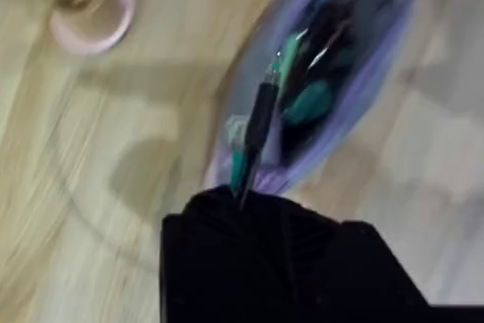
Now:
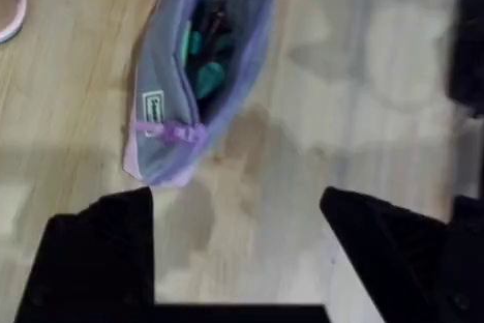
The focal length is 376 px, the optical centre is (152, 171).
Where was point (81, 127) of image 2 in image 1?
[170, 137]
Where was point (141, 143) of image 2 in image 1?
[223, 167]
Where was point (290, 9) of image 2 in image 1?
[452, 8]
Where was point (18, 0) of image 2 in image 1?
[124, 8]
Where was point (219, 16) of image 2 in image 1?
[341, 26]
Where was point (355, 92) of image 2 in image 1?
out of view
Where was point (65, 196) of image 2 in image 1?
[148, 201]
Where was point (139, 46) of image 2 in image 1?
[243, 54]
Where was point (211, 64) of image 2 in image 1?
[319, 85]
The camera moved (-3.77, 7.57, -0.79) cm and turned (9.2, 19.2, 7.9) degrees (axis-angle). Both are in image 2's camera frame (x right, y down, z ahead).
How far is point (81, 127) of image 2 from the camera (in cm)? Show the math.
In image 1: (170, 137)
Lens distortion: small
Without the rotation = (170, 137) rotated by (-9.2, -19.2, -7.9) degrees = (40, 205)
Disparity in y = 205 - 127 = 78 px
Pixels from centre = 205 - 171 = 34 px
Depth = (focal length × move down - pixels from centre × move ahead) / disparity = (376 × 7.57 - 34 × (-0.79)) / 78 = (2846.32 - (-26.86)) / 78 = 2873.18 / 78 = 36.8 cm
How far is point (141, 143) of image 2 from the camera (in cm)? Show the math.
In image 1: (223, 167)
Lens distortion: small
Without the rotation = (223, 167) rotated by (-9.2, -19.2, -7.9) degrees = (99, 227)
Disparity in y = 227 - 143 = 84 px
Pixels from centre = 227 - 171 = 56 px
Depth = (focal length × move down - pixels from centre × move ahead) / disparity = (376 × 7.57 - 56 × (-0.79)) / 84 = (2846.32 - (-44.24)) / 84 = 2890.56 / 84 = 34.4 cm
